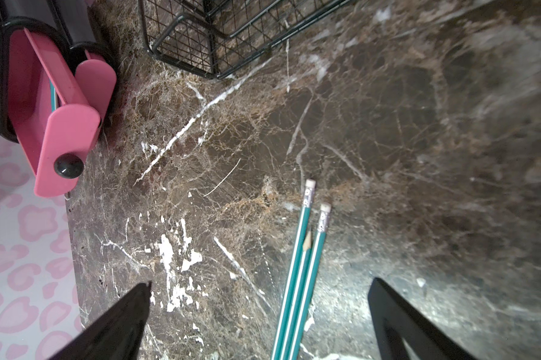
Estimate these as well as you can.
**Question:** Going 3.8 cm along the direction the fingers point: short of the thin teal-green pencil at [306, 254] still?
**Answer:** yes

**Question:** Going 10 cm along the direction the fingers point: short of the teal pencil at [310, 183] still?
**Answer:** no

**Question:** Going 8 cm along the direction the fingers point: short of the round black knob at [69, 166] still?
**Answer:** yes

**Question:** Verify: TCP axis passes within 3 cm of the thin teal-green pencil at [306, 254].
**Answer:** no

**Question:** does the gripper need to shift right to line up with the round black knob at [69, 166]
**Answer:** no

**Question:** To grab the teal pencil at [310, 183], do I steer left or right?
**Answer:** right

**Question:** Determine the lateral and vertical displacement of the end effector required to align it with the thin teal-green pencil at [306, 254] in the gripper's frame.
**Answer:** right by 4.1 cm, then down by 3.4 cm

